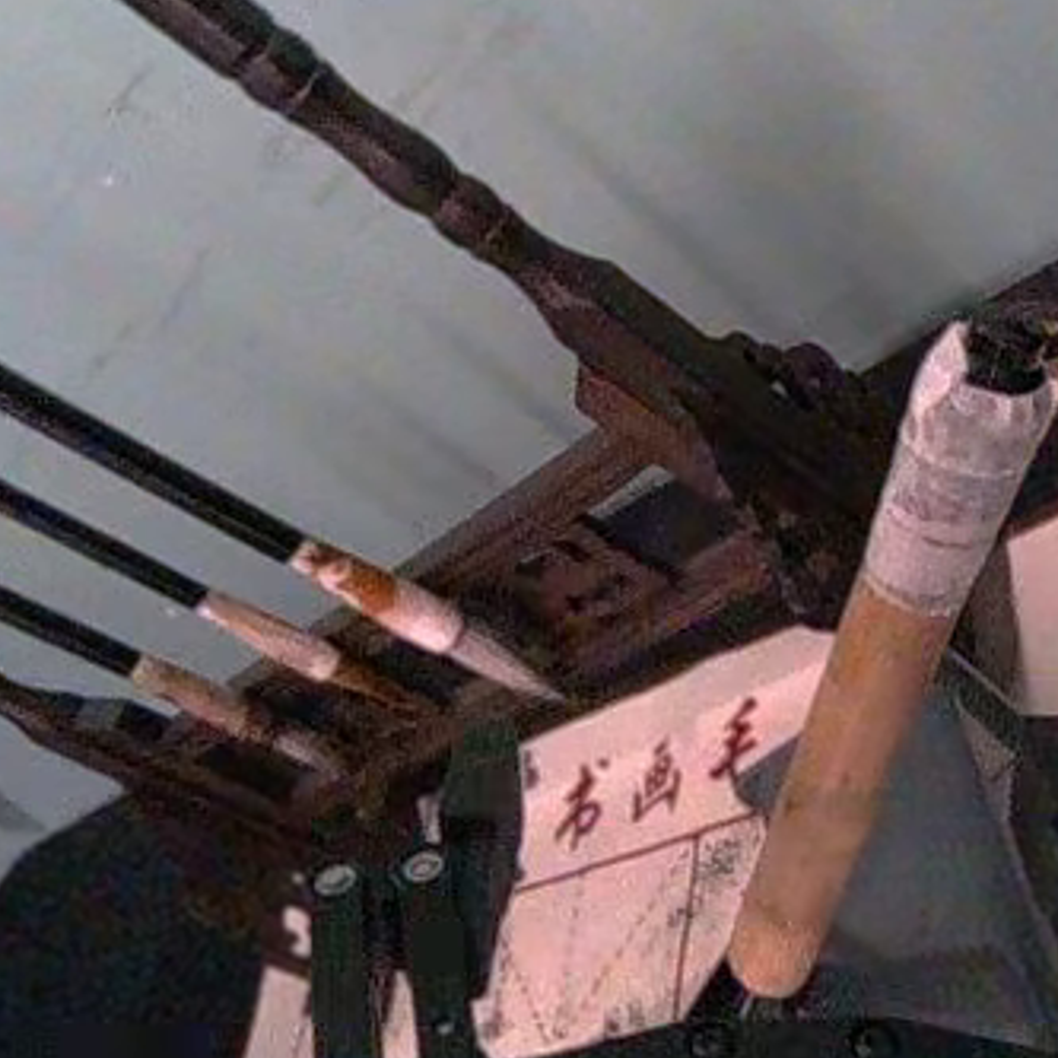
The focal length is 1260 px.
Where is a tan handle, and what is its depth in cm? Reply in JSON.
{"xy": [891, 646], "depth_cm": 14.9}
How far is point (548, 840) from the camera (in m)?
0.390
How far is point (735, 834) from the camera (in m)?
0.328
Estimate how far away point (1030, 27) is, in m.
0.316
